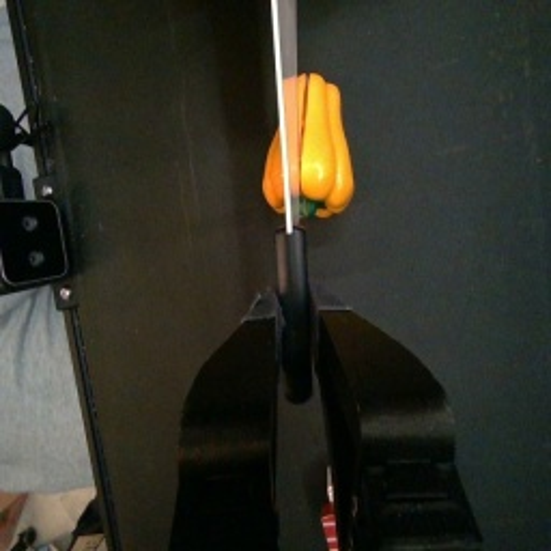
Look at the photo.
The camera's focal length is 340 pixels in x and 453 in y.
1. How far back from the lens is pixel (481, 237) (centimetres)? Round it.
~22 cm
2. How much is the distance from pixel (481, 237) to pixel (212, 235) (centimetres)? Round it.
~18 cm
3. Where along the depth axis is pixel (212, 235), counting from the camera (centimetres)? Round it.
~24 cm
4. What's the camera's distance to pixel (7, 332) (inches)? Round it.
~14 in
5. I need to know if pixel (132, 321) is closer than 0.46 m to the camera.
Yes
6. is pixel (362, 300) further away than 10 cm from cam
Yes
